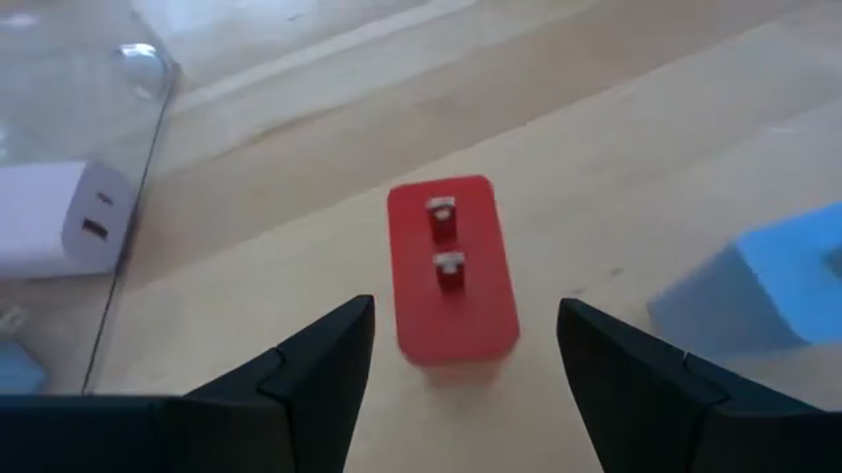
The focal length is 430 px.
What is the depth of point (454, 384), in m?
0.14
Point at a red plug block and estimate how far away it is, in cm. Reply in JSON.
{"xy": [454, 296], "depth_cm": 9.8}
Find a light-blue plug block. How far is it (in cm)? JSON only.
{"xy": [755, 304], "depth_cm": 9.8}
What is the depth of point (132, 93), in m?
0.21
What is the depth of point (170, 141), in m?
0.20
